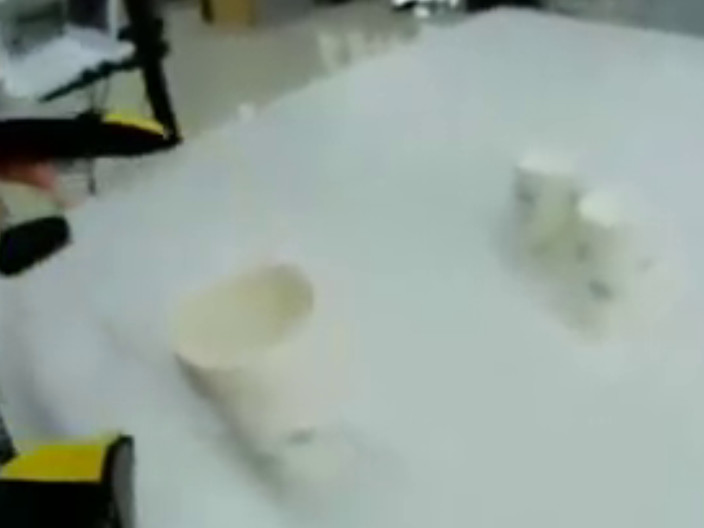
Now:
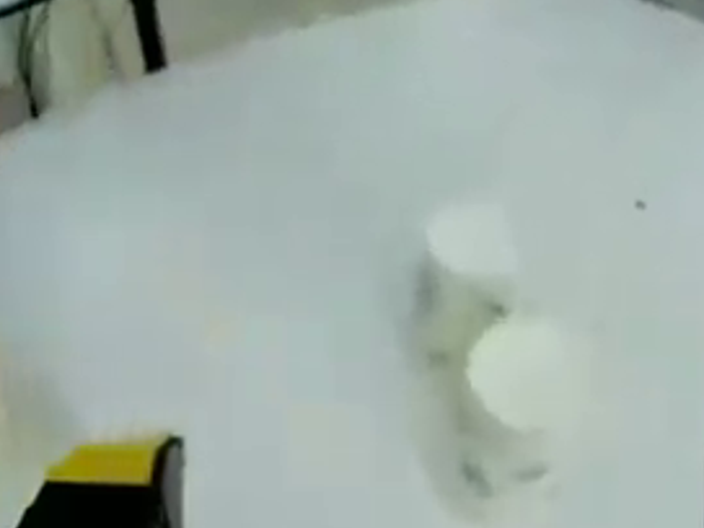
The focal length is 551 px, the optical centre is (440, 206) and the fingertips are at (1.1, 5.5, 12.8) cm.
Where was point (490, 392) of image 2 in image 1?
[600, 212]
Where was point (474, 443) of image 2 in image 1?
[593, 265]
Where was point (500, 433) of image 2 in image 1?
[614, 238]
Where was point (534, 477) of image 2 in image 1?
[639, 269]
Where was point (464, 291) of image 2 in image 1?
[555, 189]
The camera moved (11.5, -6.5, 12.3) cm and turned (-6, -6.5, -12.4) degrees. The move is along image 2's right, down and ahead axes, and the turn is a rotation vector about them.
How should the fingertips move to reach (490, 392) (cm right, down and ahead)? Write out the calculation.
In image 1: (600, 212)
Lens distortion: small
With the camera's turn undone = (600, 212) rotated by (6, 6.5, 12.4) degrees = (671, 196)
Disparity in y = 196 − 392 = -196 px
Pixels from centre = 196 − 206 = -10 px
Depth = (focal length × move down − pixels from centre × move ahead) ÷ disparity = (551 × (-6.5) − (-10) × 12.3) ÷ (-196) = (-3581.5 − (-123)) ÷ (-196) = -3458.5 ÷ (-196) = 17.6 cm
Right of the camera ≈ 1.7 cm
Down from the camera ≈ 6.2 cm
From the fingertips = (right, down, depth) − fingertips = (1.7, 6.2, 17.6) − (1.1, 5.5, 12.8) = (0.6, 0.7, 4.8) cm
Between the fingers? no
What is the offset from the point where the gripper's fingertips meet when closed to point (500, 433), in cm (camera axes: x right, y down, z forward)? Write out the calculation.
In image 1: (614, 238)
Lens distortion: noticeable, but triangulation still works here
With the camera's turn undone = (614, 238) rotated by (6, 6.5, 12.4) degrees = (679, 226)
Disparity in y = 226 − 433 = -207 px
Pixels from centre = 226 − 206 = 20 px
Depth = (focal length × move down − pixels from centre × move ahead) ÷ disparity = (551 × (-6.5) − 20 × 12.3) ÷ (-207) = (-3581.5 − 246) ÷ (-207) = -3827.5 ÷ (-207) = 18.5 cm
Right of the camera ≈ 2.2 cm
Down from the camera ≈ 8.2 cm
From the fingertips = (right, down, depth) − fingertips = (2.2, 8.2, 18.5) − (1.1, 5.5, 12.8) = (1.1, 2.7, 5.7) cm
Between the fingers? no
